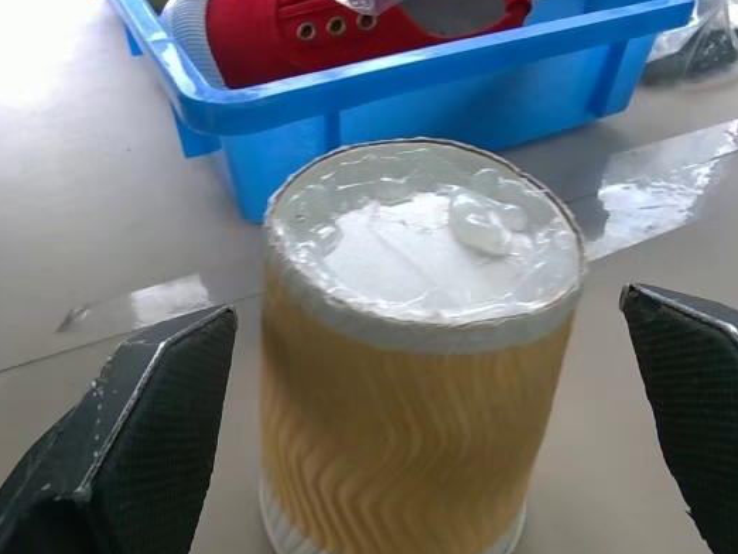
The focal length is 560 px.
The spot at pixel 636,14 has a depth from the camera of 25.0 centimeters.
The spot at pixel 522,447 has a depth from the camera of 10.7 centimeters.
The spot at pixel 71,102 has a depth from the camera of 31.1 centimeters.
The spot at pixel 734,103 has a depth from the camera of 32.8 centimeters.
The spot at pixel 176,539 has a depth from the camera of 7.2 centimeters.
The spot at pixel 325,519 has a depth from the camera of 11.2 centimeters.
